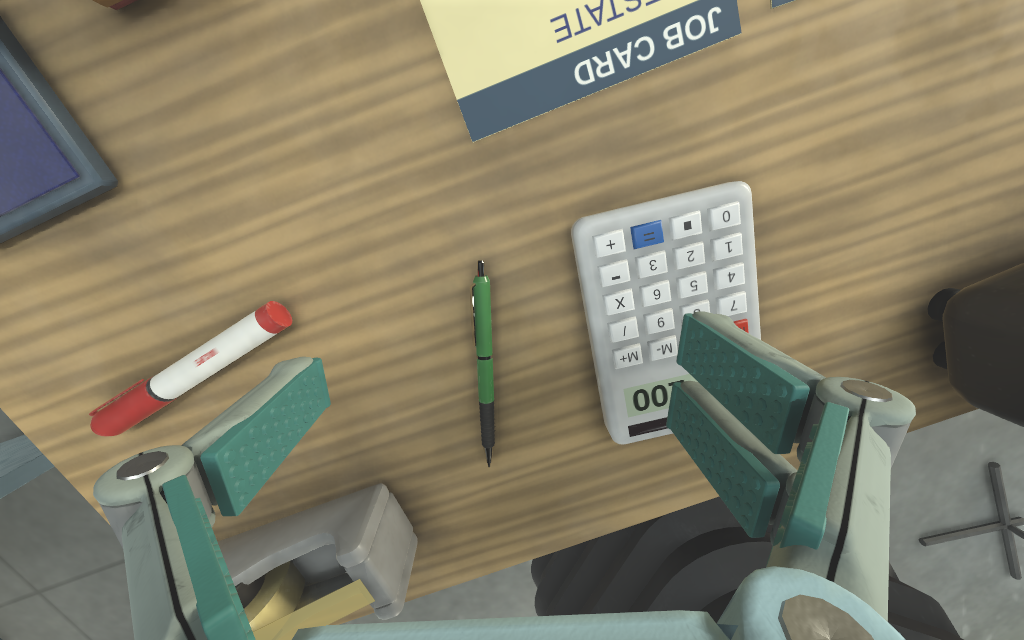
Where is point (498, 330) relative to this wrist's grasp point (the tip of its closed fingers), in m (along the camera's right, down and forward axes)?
(-0.005, -0.013, 0.102)

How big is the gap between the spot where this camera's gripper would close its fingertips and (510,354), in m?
0.11

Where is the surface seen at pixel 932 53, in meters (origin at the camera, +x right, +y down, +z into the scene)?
(0.224, -0.142, 0.197)

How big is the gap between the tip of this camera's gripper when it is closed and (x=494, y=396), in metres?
0.12

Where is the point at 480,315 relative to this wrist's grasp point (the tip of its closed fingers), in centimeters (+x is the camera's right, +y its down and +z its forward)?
(-1.5, -2.2, 8.8)

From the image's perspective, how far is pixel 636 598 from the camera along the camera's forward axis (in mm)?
365

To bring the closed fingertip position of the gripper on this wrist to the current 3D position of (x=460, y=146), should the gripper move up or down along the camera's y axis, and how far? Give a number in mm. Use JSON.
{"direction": "up", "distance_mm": 113}

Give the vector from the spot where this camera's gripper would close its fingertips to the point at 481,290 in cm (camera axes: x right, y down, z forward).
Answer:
(-1.4, -3.6, 8.4)

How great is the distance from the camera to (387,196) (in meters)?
0.20

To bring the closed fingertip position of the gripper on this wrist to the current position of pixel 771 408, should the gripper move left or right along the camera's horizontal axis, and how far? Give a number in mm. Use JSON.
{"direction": "right", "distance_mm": 62}

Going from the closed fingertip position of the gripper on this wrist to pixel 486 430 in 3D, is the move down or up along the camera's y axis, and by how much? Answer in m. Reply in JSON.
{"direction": "down", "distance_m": 0.053}

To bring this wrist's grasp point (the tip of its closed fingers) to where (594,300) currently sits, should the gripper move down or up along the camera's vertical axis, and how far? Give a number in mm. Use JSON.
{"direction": "up", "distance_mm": 31}

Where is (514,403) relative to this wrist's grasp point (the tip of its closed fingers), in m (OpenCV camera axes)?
(0.005, 0.036, 0.118)

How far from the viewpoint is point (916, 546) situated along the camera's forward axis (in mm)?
1645

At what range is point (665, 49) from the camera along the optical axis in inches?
7.45

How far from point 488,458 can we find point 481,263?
13.2 cm

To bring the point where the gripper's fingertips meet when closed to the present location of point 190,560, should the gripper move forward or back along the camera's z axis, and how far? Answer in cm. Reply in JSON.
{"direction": "back", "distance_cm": 7.2}

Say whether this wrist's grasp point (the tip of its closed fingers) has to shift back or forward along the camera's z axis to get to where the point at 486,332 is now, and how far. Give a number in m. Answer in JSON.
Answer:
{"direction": "forward", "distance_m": 0.092}
